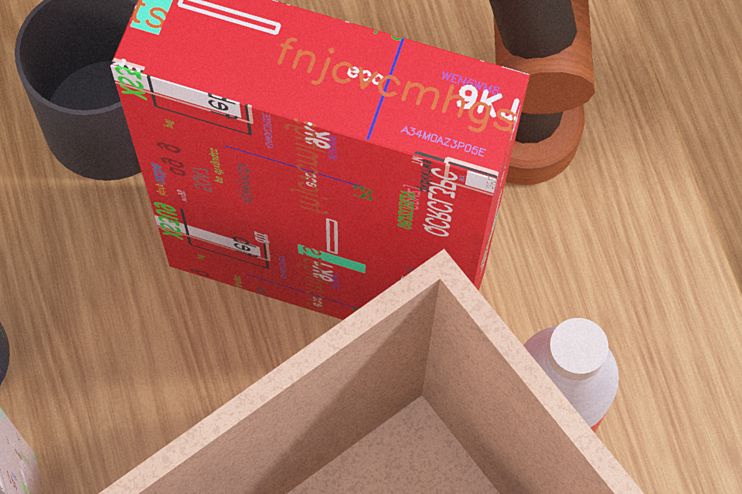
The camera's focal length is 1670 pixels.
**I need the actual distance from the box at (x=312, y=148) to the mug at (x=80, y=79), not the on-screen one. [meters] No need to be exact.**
0.34 meters.

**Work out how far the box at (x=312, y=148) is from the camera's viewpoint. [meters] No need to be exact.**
0.82 meters.

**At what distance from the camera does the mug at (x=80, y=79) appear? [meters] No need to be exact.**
1.11 meters.

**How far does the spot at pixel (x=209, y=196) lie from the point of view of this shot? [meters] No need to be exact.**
0.92 meters.

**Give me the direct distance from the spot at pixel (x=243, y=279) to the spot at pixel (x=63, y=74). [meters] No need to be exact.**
0.19 meters.

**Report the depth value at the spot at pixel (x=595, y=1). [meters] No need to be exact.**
1.14 meters.

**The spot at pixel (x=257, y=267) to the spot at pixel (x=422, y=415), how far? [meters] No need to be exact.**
0.14 meters.

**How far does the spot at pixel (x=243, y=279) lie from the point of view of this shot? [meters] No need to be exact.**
1.04 meters.

